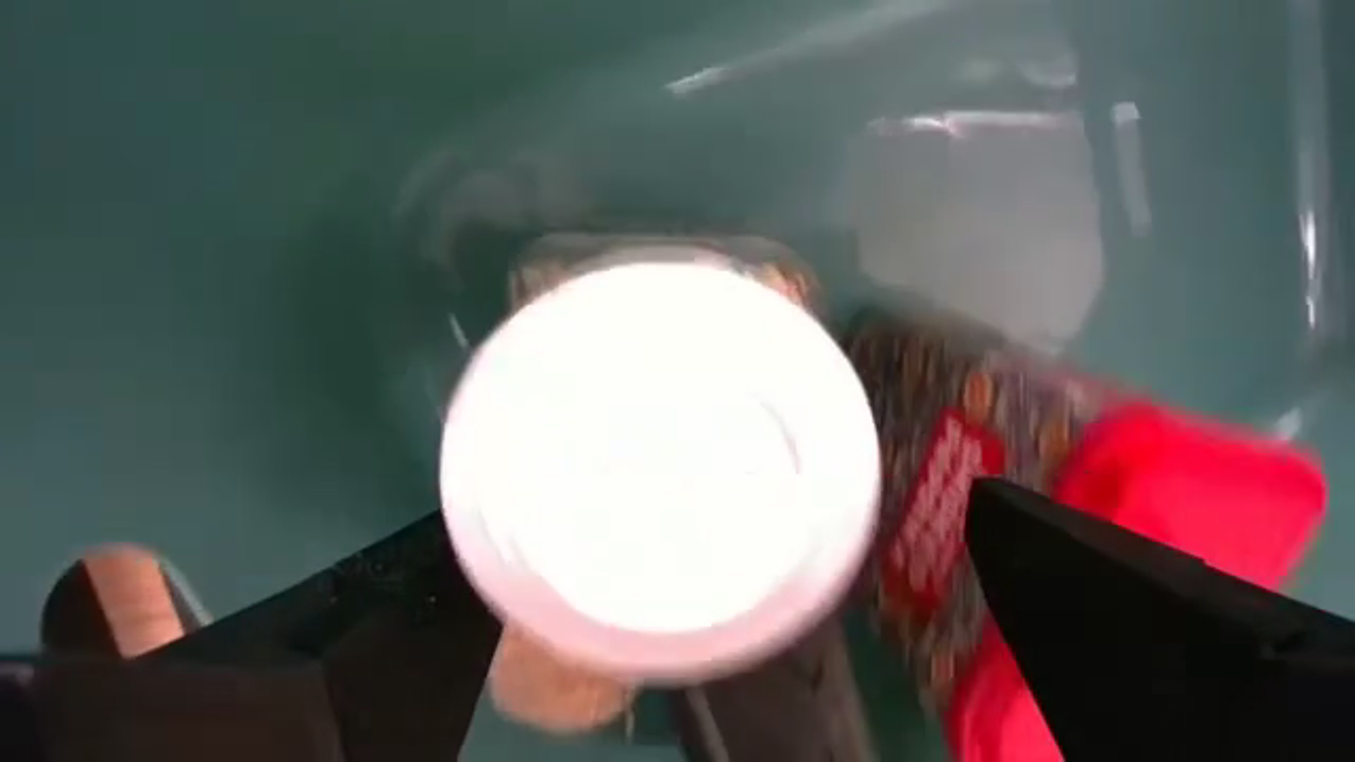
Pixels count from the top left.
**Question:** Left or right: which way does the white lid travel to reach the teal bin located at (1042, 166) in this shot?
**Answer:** Right.

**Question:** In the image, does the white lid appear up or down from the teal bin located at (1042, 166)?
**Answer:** Down.

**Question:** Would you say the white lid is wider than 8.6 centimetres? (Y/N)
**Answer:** N.

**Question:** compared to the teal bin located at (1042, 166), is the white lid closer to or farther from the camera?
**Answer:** Closer.

